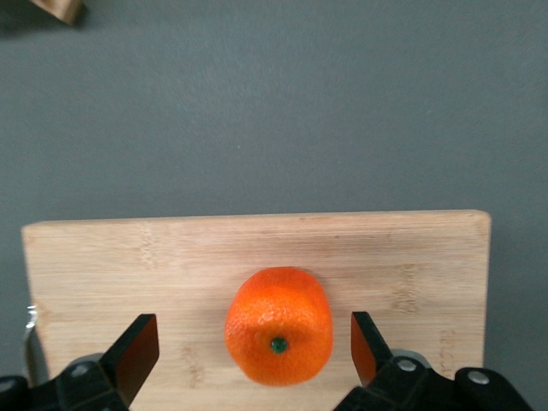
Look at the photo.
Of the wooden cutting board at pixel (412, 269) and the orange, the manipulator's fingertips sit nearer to the orange.
